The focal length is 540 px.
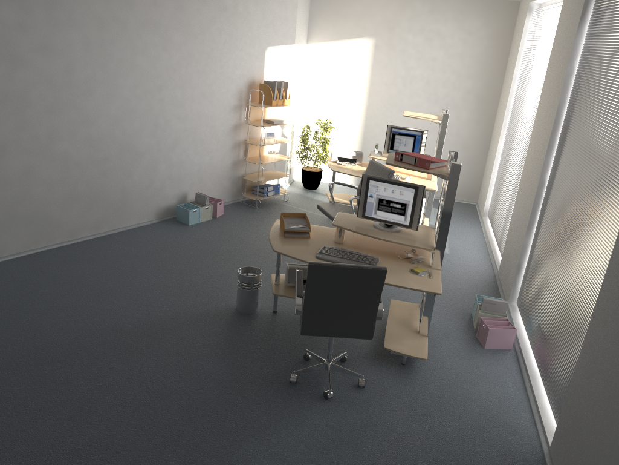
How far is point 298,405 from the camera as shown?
362 cm

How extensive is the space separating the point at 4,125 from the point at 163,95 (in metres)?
1.76

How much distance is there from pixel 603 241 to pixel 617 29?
4.87 ft

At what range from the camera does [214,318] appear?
457 cm

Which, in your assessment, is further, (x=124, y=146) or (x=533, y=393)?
(x=124, y=146)

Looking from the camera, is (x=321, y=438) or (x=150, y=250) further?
(x=150, y=250)

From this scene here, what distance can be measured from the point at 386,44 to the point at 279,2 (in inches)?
72.5

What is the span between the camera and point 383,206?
4363 millimetres

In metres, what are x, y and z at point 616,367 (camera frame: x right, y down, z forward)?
(1.51, 0.66, 2.63)

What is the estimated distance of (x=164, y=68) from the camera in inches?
237

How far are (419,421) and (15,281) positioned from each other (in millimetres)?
3715

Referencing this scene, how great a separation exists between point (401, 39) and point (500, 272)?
13.1 ft

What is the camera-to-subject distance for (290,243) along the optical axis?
14.3 ft

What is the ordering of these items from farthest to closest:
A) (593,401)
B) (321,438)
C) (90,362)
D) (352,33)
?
(352,33) → (90,362) → (321,438) → (593,401)

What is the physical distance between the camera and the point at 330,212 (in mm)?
5807

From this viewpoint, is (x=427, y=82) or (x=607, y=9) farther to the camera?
(x=427, y=82)

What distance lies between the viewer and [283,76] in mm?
7570

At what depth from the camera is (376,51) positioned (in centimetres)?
812

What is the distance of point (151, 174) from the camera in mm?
6302

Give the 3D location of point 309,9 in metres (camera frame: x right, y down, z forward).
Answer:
(0.00, -3.35, 8.09)

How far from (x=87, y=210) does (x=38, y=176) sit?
26.4 inches

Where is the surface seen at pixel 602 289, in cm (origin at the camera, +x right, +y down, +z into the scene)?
(162, 32, 296)

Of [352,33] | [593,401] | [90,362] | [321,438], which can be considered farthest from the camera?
[352,33]
